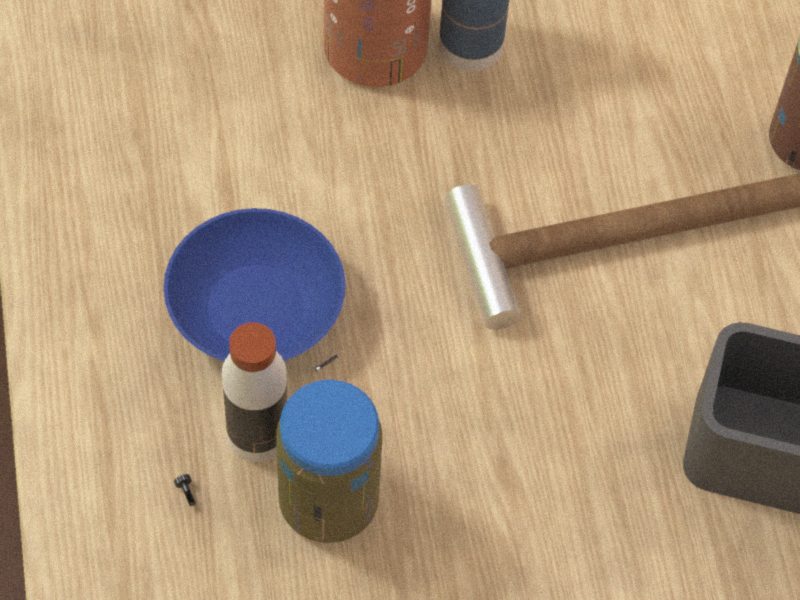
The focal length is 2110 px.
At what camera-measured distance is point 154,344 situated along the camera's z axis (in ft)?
4.970

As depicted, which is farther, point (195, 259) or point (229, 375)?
point (195, 259)

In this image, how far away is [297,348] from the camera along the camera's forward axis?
149.5 centimetres

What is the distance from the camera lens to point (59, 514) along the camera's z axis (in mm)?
1447

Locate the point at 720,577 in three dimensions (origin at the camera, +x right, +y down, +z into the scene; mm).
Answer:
(219, 190, 1441)

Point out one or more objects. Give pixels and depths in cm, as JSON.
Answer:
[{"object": "bottle", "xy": [253, 392], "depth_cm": 138.4}, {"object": "hammer", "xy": [593, 233], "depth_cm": 154.6}]

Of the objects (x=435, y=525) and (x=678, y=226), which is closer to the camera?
(x=435, y=525)

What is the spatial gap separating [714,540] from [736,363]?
12.5 cm

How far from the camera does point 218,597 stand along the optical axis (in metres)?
1.421

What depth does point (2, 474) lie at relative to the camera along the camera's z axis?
2.492 m

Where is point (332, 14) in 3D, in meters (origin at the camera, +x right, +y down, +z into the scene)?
(-0.051, -0.214, 1.576)

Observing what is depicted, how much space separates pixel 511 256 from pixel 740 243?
0.582 feet

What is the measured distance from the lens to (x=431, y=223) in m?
1.574

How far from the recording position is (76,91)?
1.622 m

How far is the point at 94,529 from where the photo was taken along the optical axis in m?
1.442

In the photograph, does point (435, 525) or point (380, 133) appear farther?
point (380, 133)

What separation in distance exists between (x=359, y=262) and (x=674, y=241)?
9.30 inches

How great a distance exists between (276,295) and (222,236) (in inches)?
2.31
